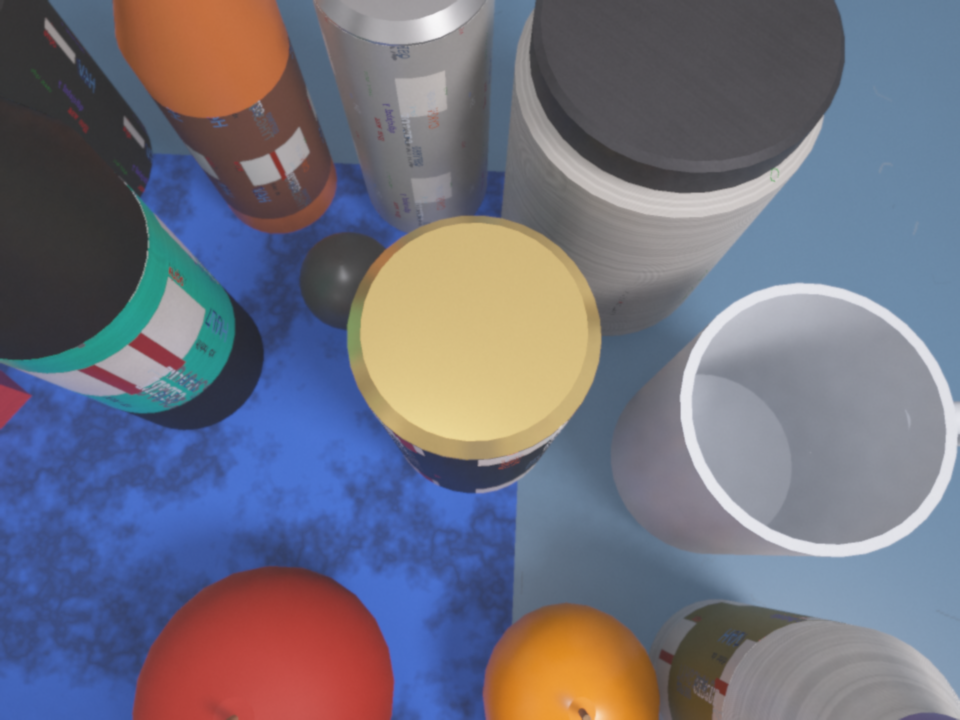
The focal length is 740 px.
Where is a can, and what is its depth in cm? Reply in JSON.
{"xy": [473, 348], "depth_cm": 18.6}
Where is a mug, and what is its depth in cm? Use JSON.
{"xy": [790, 431], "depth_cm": 29.7}
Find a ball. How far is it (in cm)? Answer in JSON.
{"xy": [336, 275], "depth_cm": 27.8}
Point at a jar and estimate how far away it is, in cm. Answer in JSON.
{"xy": [662, 134], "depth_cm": 18.2}
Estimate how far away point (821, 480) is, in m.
0.27
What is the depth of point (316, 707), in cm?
21.2
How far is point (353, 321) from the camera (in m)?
0.19
